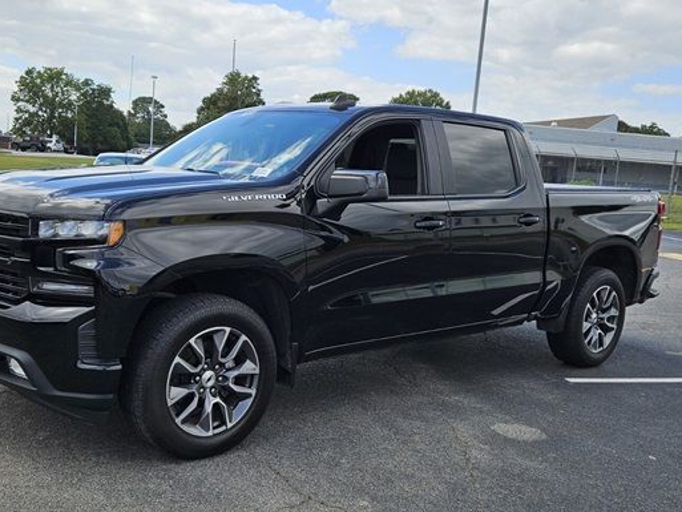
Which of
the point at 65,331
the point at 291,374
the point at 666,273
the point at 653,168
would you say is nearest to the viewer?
the point at 65,331

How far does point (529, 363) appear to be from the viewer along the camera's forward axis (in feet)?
20.8

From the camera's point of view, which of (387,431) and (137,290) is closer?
(137,290)

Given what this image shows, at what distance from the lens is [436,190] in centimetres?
492

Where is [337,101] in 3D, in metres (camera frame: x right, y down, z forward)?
(-0.03, -0.99, 4.89)

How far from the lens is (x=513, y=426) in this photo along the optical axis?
4742 millimetres

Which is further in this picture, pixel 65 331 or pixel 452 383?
pixel 452 383

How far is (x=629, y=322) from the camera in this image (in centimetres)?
848

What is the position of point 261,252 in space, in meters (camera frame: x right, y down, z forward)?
(-0.42, -0.02, 3.93)

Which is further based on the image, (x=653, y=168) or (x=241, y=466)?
(x=653, y=168)

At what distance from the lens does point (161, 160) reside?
199 inches

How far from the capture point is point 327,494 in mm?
3595

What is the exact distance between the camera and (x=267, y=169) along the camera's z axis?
4.33 metres

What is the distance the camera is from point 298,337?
14.0 ft

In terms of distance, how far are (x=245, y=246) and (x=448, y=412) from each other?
75.2 inches

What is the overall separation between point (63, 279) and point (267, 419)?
164 centimetres

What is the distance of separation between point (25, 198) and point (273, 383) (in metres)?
1.59

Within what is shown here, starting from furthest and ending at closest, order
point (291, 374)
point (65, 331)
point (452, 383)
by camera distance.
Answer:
point (452, 383)
point (291, 374)
point (65, 331)

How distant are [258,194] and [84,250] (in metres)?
0.97

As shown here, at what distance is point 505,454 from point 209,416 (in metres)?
1.69

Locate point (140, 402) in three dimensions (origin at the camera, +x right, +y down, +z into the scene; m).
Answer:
(-0.96, 0.70, 3.57)

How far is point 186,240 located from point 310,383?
2021 millimetres

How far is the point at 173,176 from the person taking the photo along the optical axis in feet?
13.8
